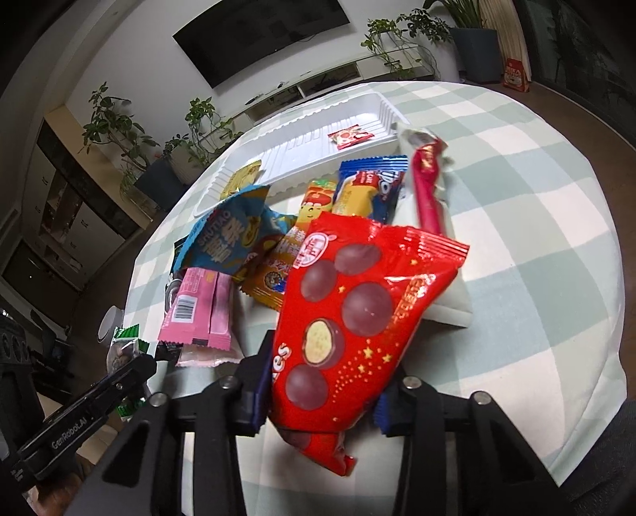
<question>Relative to the camera, is point [484, 131] nearer than point [315, 458]?</question>
<answer>no</answer>
<question>Can you see whether point [126, 268] or point [470, 423] is farther from the camera?</question>
<answer>point [126, 268]</answer>
<question>From where this photo was taken, how far away is point [323, 262]?</question>
<answer>8.9 cm</answer>
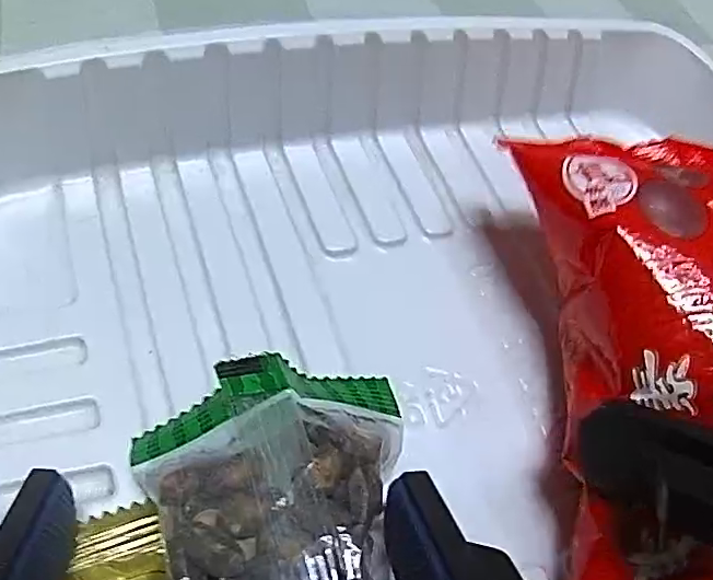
<question>Relative to the camera, is point [479, 285] nearer than point [306, 392]?</question>
<answer>no</answer>
<question>Can you see whether point [85, 389] or point [293, 244] is farther from the camera?</question>
<answer>point [293, 244]</answer>
<question>From where this photo was taken, how far away is point [353, 252]?</question>
<answer>18.6 cm</answer>
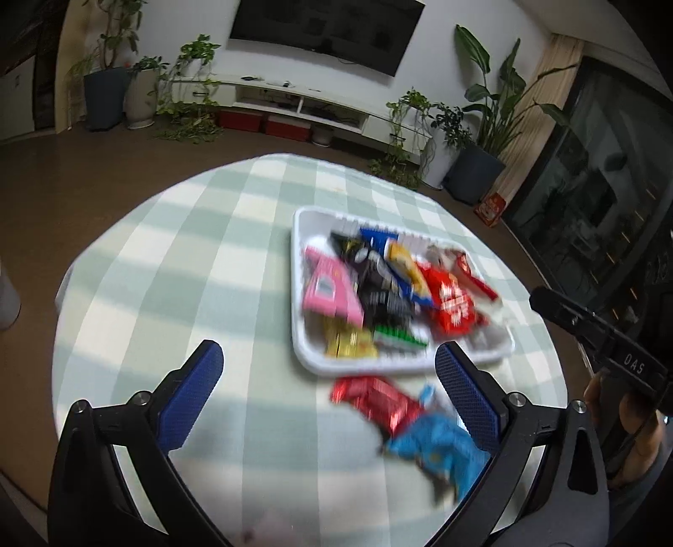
<question>Relative to the camera, is point [336, 92] nearer than point [276, 357]?</question>
<answer>no</answer>
<question>Can you see whether point [384, 152] or point [326, 410] is farther from the camera?</question>
<answer>point [384, 152]</answer>
<question>From where this photo was taken, how far away is point [409, 171]?</question>
<answer>203.5 cm</answer>
